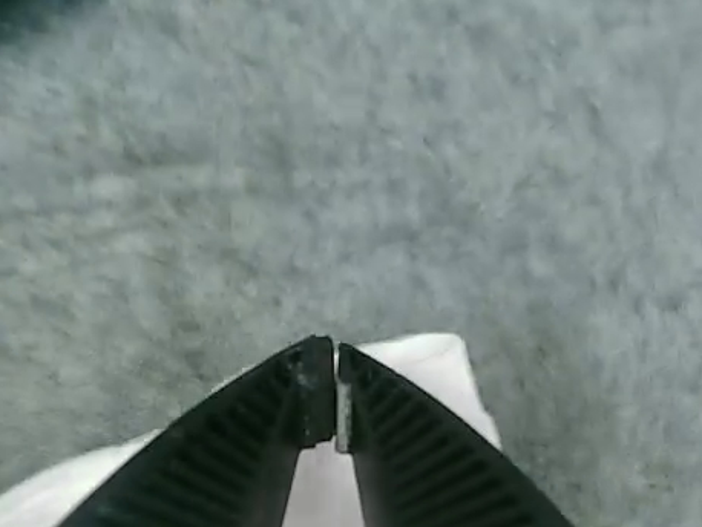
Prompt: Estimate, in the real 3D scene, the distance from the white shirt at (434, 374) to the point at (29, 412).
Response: Going straight from the white shirt at (434, 374) to the point at (29, 412) covers 81 millimeters.

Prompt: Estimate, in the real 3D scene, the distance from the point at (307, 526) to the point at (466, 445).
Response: Going straight from the point at (307, 526) to the point at (466, 445) covers 64 millimeters.

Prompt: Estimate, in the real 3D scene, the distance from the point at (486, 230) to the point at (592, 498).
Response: Going straight from the point at (486, 230) to the point at (592, 498) covers 72 millimeters.

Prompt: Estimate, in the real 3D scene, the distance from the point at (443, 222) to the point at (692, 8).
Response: Going straight from the point at (443, 222) to the point at (692, 8) covers 86 millimeters.

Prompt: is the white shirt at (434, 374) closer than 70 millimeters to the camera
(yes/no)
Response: no

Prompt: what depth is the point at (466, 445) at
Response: The range from the camera to the point at (466, 445) is 99 millimeters.

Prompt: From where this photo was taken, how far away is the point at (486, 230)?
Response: Along the camera's viewing axis, the point at (486, 230) is 159 millimeters out.

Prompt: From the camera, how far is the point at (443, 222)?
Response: Measured from the camera, the point at (443, 222) is 157 millimeters away.

